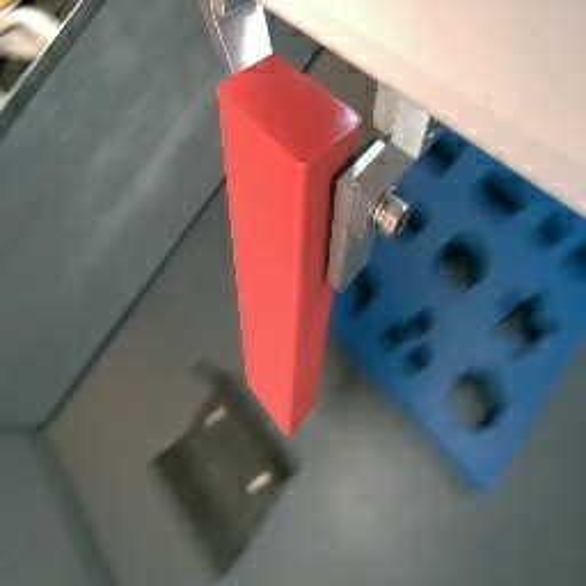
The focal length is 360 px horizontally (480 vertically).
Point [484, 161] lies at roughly 36.1 centimeters from the camera.
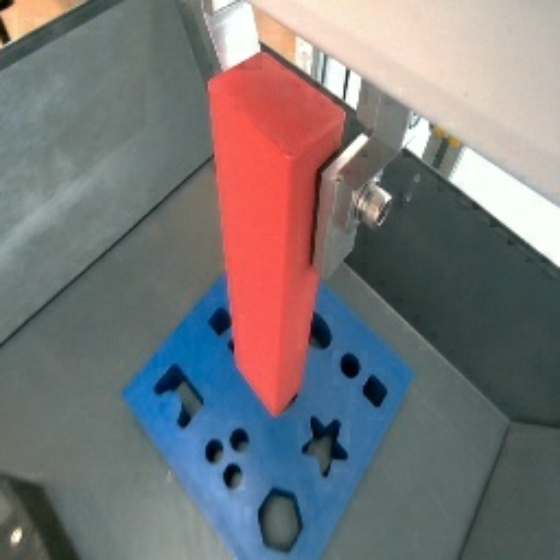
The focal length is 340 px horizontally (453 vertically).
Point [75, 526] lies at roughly 35.7 centimeters from the camera.
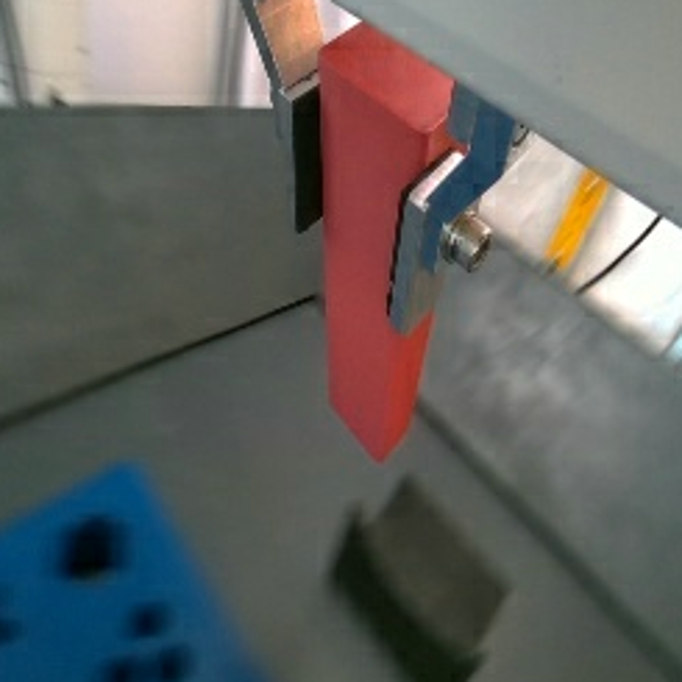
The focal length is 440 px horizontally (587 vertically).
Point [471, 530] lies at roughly 45.7 centimeters from the camera.
